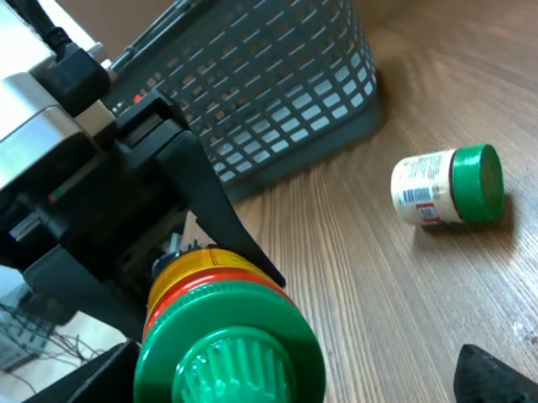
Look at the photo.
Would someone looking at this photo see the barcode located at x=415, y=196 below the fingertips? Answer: no
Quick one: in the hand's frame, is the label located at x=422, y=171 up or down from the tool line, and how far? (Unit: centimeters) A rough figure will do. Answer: 4 cm down
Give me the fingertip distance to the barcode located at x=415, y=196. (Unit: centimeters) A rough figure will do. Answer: 29 cm
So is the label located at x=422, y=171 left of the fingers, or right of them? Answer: right
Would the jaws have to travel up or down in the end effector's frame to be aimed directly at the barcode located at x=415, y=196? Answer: down
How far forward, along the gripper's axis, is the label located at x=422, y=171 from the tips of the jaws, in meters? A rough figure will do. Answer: 0.27 m
